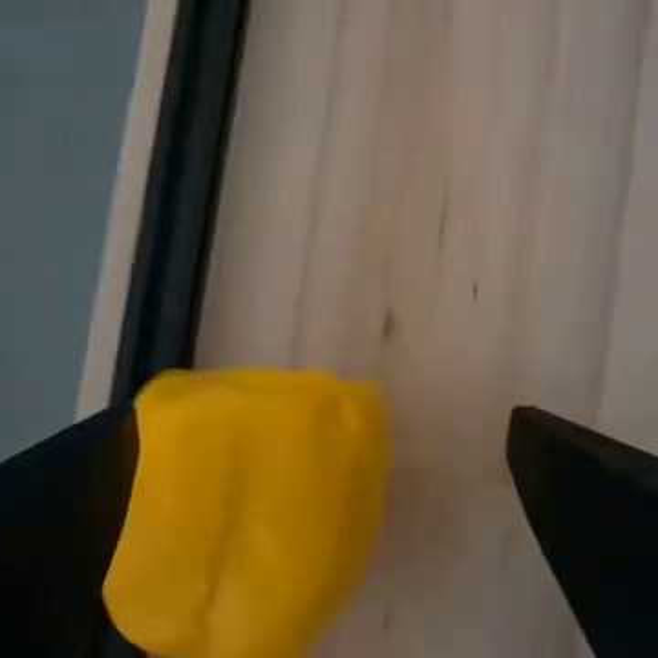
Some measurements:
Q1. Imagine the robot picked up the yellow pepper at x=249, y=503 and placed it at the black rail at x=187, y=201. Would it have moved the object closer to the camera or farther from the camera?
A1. Farther.

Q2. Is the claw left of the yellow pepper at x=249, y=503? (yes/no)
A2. No.

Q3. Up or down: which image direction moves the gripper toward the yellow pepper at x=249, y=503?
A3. Down.

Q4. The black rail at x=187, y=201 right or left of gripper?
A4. Left.

